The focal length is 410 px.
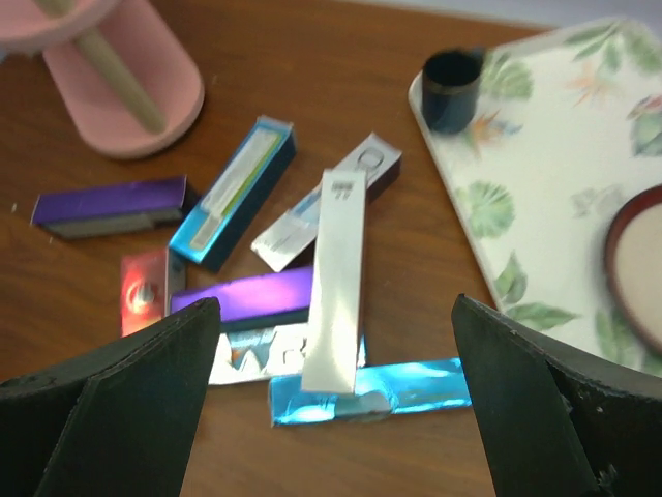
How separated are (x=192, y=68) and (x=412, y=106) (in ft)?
1.002

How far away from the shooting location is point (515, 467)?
0.096 meters

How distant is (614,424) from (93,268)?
0.545 meters

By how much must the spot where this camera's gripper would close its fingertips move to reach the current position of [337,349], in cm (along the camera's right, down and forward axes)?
(0.0, 5.4, 15.9)

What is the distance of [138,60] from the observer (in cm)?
58.0

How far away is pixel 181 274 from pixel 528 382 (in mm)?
424

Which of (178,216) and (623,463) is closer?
(623,463)

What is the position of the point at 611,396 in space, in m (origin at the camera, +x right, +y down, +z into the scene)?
(0.041, 0.021, 0.061)

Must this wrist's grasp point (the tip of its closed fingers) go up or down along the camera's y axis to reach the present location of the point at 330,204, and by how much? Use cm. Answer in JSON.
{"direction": "up", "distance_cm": 6.2}

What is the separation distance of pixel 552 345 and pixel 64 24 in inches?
18.38

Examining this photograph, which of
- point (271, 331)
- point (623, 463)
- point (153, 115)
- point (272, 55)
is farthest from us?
point (272, 55)

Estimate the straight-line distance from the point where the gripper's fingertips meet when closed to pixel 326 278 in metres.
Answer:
0.183

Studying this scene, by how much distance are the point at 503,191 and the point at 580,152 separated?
0.103 metres

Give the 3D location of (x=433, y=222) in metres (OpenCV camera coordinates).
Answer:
(0.105, -0.036, 0.453)

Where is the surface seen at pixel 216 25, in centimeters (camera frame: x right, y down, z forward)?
(-19.2, -35.9, 63.1)

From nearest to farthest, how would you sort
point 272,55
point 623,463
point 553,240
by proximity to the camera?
point 623,463, point 553,240, point 272,55

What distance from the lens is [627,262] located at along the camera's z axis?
392 mm

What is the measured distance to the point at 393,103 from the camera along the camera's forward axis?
52.6 centimetres

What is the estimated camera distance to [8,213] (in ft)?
1.766

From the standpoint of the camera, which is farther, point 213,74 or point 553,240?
point 213,74

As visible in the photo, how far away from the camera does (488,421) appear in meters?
0.115

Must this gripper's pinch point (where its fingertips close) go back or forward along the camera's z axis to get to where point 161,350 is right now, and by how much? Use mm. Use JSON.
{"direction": "back", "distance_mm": 47}

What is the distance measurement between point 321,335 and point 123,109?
44.2cm

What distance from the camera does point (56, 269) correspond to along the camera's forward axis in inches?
19.45

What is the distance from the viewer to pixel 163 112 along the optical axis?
53.2 centimetres

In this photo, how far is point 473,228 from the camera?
0.438m

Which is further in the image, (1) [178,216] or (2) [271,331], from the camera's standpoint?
(1) [178,216]
